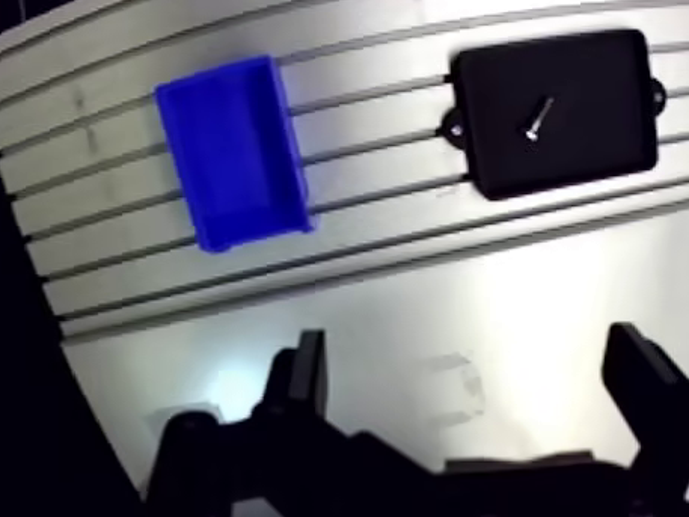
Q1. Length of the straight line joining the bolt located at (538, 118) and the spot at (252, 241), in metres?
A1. 0.298 metres

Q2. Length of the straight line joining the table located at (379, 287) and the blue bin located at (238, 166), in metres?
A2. 0.186 metres

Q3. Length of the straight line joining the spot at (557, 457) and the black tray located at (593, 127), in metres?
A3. 0.416 metres

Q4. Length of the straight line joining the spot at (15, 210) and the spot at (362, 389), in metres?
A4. 0.444 metres

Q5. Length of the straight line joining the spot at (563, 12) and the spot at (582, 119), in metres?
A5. 0.110 metres

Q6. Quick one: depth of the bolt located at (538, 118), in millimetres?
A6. 525 millimetres

